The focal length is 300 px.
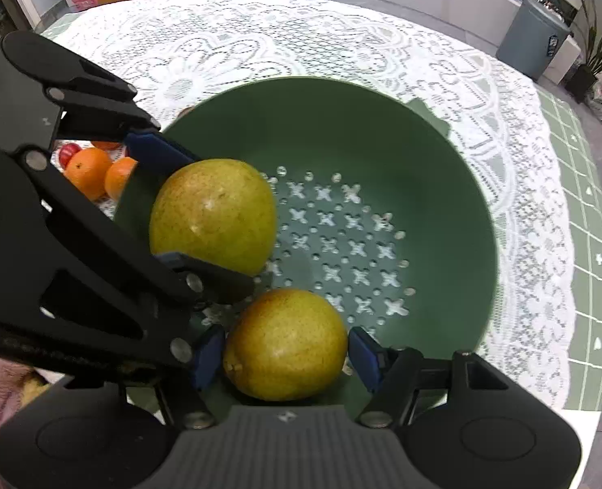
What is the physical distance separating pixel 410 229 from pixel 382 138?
6.4cm

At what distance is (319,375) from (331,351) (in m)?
0.012

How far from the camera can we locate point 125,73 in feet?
0.958

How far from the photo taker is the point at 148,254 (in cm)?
7.8

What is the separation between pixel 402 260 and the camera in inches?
8.12

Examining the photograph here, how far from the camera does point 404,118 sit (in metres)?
0.165

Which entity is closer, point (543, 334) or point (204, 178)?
point (204, 178)

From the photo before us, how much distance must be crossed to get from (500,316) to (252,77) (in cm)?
32.5

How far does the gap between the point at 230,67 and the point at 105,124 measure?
0.769 feet

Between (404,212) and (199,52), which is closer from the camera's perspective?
(404,212)

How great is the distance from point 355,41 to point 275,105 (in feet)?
0.753

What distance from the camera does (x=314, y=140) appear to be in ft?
0.673

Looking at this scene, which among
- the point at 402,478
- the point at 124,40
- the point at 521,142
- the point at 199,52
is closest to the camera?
the point at 402,478

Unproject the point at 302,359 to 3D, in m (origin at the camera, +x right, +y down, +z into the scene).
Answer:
(0.001, 0.046, 0.116)

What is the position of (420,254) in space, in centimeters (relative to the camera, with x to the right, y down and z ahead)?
(7.8, 0.6, 18.8)

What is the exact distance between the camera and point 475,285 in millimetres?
141

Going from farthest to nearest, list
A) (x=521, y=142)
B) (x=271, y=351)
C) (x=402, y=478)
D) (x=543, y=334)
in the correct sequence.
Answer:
1. (x=521, y=142)
2. (x=543, y=334)
3. (x=271, y=351)
4. (x=402, y=478)

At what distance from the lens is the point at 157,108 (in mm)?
265

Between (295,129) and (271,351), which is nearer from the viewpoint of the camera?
(271,351)

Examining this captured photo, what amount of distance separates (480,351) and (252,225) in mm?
193

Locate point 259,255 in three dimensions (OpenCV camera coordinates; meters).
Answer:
(-0.019, 0.005, 0.140)

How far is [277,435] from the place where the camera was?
0.047 meters

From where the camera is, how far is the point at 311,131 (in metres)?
0.199
